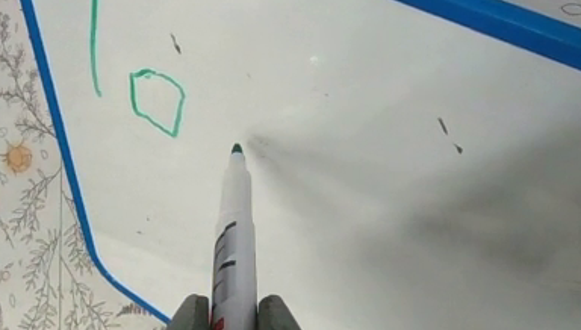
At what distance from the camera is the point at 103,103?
232 millimetres

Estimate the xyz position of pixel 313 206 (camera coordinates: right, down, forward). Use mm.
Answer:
(6, 12, 190)

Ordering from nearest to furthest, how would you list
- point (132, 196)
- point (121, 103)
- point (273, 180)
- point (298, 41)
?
1. point (298, 41)
2. point (273, 180)
3. point (121, 103)
4. point (132, 196)

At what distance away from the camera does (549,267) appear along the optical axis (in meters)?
0.15

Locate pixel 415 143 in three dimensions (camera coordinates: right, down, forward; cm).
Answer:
(2.9, -0.5, 15.5)

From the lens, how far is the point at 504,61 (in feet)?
0.43

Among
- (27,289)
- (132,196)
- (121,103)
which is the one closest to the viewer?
(121,103)

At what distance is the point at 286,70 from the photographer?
168 mm

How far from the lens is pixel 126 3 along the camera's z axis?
0.19m

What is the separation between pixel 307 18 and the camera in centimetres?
15.5

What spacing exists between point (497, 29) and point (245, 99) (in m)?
0.07

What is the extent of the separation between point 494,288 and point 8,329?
317mm

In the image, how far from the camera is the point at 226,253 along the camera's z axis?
0.492 feet

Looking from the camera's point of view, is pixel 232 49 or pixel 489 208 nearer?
pixel 489 208

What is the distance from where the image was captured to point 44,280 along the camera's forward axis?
37.7 cm

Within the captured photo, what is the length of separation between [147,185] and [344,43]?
0.12m

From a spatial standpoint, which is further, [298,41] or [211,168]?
[211,168]

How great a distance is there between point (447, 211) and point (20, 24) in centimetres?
35.2

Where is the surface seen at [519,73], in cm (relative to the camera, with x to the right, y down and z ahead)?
(4.4, -1.7, 13.2)

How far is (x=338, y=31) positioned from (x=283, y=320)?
2.62 inches

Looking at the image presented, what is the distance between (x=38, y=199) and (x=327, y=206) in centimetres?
26.2

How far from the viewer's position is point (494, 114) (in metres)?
0.14

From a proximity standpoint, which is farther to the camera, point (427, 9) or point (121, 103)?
point (121, 103)
